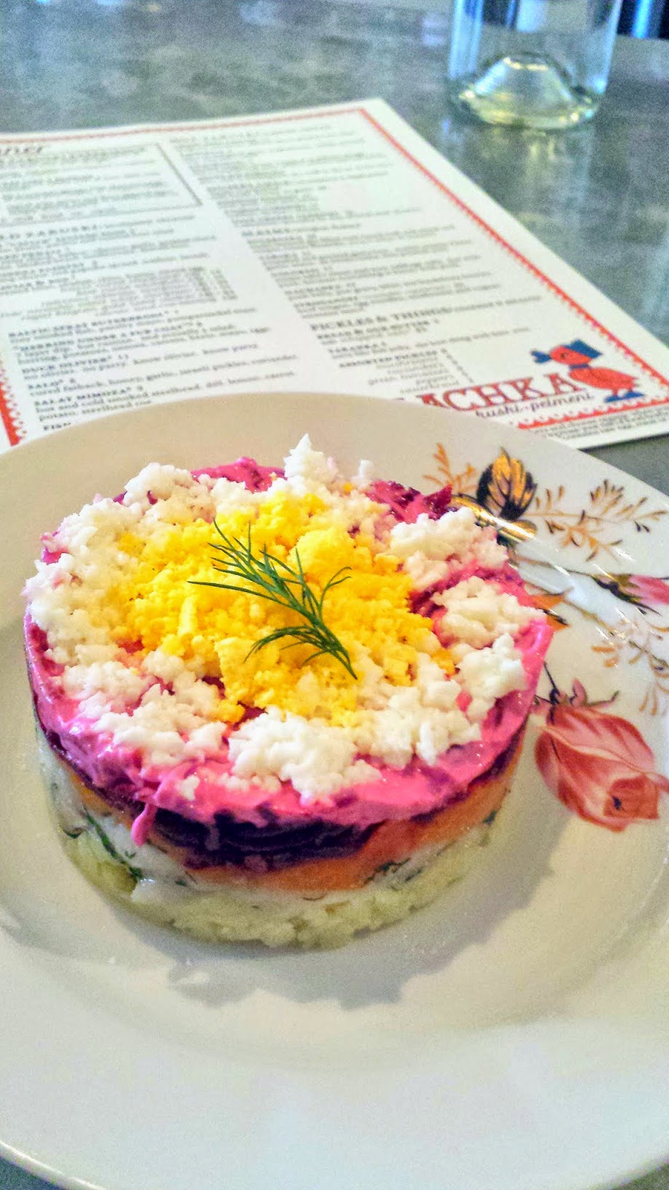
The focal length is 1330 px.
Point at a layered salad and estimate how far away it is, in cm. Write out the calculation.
Pixel: (279, 694)
Opposite edges: (32, 683), (528, 705)
Size in the image = sqrt((528 - 32)^2 + (705 - 683)^2) = 496 px
Actual size ≈ 8.6 cm
Distance from the camera = focal length * actual size / size in the image = 1330 * 8.6 / 496 = 23.1 cm
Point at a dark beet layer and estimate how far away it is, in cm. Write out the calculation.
Pixel: (247, 835)
Opposite edges: (78, 778), (496, 775)
Size in the image = sqrt((496 - 78)^2 + (778 - 775)^2) = 418 px
Actual size ≈ 6.8 cm
Distance from the camera = focal length * actual size / size in the image = 1330 * 6.8 / 418 = 21.6 cm
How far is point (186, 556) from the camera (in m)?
0.249
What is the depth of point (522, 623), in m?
0.245
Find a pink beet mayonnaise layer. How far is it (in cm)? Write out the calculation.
Pixel: (286, 801)
Opposite edges: (61, 751), (528, 711)
Size in the image = sqrt((528 - 61)^2 + (751 - 711)^2) = 469 px
Actual size ≈ 7.7 cm
Distance from the camera = focal length * actual size / size in the image = 1330 * 7.7 / 469 = 21.8 cm
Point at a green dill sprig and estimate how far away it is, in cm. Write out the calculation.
Pixel: (280, 593)
Opposite edges: (215, 527), (355, 674)
Size in the image = sqrt((355 - 215)^2 + (674 - 527)^2) = 203 px
Actual size ≈ 3.6 cm
Distance from the camera = focal length * actual size / size in the image = 1330 * 3.6 / 203 = 23.6 cm
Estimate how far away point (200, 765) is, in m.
0.217
